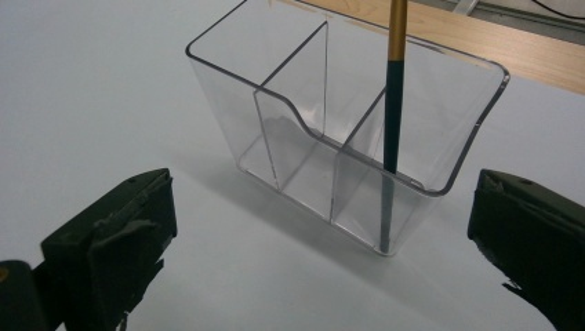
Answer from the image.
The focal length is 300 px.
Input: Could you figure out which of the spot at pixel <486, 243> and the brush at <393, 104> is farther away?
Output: The brush at <393, 104> lies farther out.
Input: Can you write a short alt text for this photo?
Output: A slim stick stands in a clear divided holder on a pale surface, between two dark gripper fingers.
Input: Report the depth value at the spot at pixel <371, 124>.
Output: Roughly 15.3 cm.
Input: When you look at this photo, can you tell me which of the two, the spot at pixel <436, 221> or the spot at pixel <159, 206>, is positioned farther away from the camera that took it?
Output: The spot at pixel <436, 221>, it's more distant.
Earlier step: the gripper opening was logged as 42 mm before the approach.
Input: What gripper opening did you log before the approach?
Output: The logged gripper opening was 42 mm.
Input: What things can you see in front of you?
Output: I can see a clear plastic organizer, a slim two-tone stick, a pale surface, a strip of light wood and my dark gripper fingers.
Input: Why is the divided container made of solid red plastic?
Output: It isn't red; the divided container is clear, see-through plastic.
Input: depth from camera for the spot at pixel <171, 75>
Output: Somewhere near 28.4 cm.
